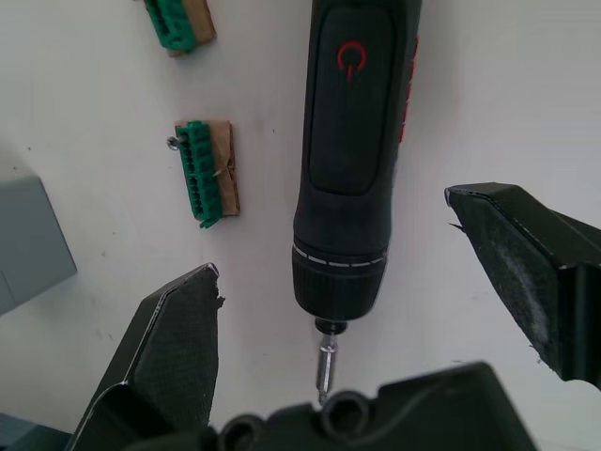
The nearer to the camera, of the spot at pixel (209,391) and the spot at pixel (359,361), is the spot at pixel (209,391).
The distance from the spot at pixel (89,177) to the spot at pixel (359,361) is 0.17 metres.
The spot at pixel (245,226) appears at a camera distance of 0.18 metres.
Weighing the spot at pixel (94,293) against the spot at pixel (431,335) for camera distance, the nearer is the spot at pixel (431,335).
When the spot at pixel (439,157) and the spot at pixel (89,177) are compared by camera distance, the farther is the spot at pixel (89,177).
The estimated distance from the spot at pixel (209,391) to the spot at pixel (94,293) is 0.19 metres.
